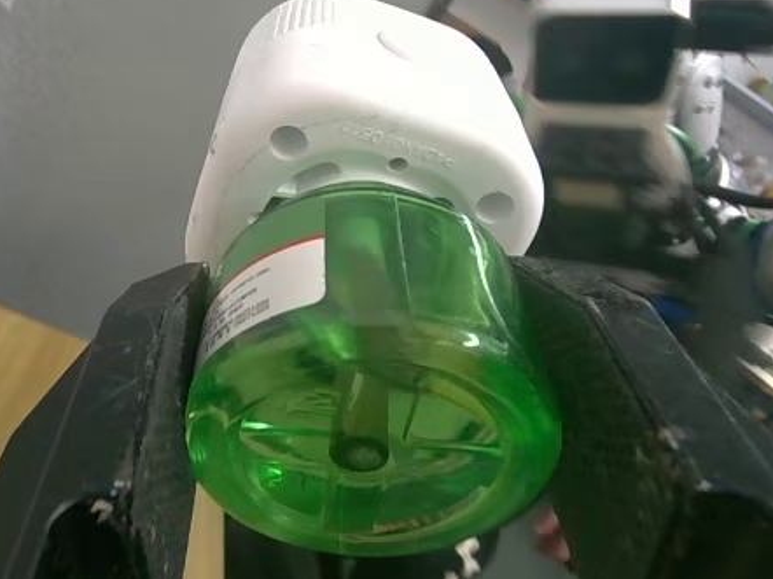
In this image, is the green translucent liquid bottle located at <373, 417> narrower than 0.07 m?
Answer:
Yep
